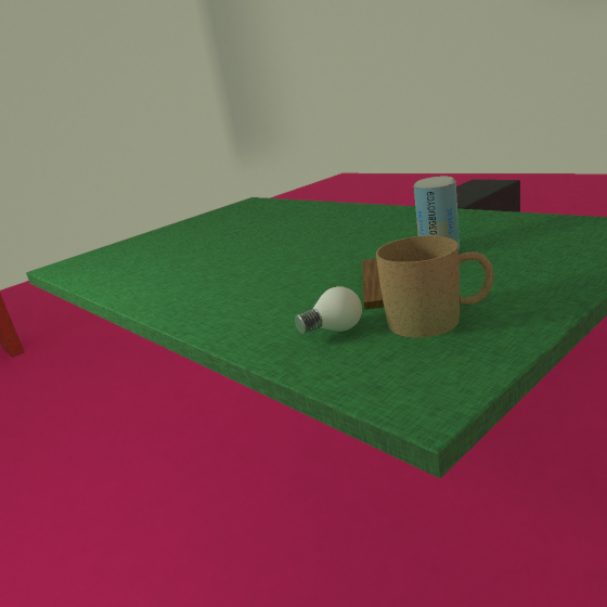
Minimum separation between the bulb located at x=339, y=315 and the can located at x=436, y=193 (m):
0.24
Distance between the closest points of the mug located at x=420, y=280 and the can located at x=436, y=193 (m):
0.18
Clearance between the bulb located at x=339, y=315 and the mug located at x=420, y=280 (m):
0.03
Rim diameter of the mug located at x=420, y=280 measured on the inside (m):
0.09
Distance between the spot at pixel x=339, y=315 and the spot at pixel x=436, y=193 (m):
0.31
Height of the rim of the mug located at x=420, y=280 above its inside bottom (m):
0.09
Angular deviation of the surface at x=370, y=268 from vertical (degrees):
90
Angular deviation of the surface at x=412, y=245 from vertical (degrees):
0
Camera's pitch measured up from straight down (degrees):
68
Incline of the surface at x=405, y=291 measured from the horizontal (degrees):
88
